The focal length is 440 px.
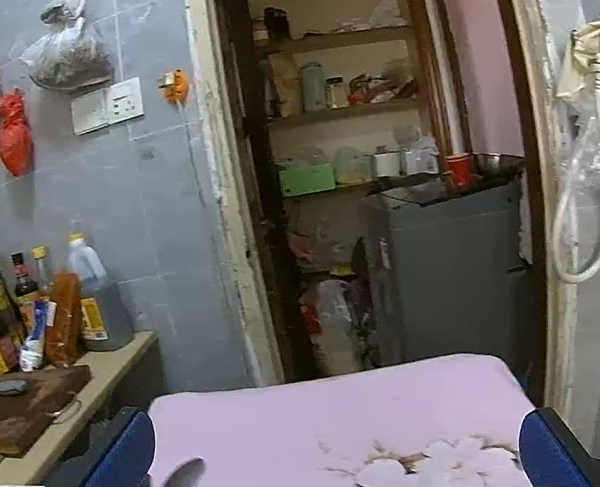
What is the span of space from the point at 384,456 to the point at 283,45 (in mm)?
2016

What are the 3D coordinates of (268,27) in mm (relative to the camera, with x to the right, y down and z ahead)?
(-170, -1078, 1997)

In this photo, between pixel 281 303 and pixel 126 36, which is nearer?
pixel 126 36

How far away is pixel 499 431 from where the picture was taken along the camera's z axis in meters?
0.401

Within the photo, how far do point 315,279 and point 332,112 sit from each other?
2.735ft

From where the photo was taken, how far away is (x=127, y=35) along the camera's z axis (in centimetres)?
81.9

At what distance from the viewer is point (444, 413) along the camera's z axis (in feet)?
1.500

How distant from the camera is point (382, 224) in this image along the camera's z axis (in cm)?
133.5

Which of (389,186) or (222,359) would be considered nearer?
(222,359)

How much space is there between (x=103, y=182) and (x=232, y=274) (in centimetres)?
34.9

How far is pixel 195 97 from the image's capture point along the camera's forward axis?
84.9 cm

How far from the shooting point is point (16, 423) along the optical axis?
1.709 ft

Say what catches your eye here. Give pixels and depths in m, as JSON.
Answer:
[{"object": "doorway", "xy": [366, 91], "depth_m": 2.075}]

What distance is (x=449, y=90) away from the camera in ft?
6.239

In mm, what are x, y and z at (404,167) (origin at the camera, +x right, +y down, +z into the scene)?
(490, -369, 2035)

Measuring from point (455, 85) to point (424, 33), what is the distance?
0.325 metres

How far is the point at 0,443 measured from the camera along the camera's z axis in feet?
1.546

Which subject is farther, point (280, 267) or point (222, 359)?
point (280, 267)
